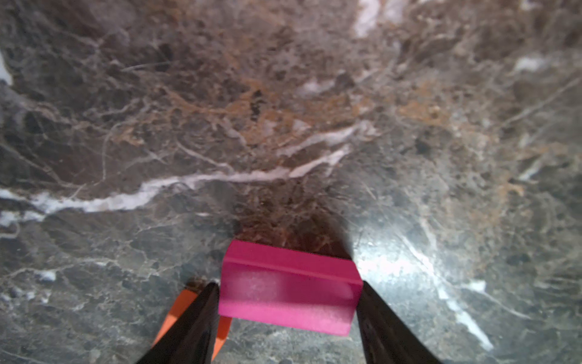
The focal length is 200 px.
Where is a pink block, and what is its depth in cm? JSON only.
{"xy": [283, 287], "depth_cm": 8.7}
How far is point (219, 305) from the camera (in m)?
0.090
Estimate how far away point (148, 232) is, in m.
0.100
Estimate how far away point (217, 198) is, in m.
0.094
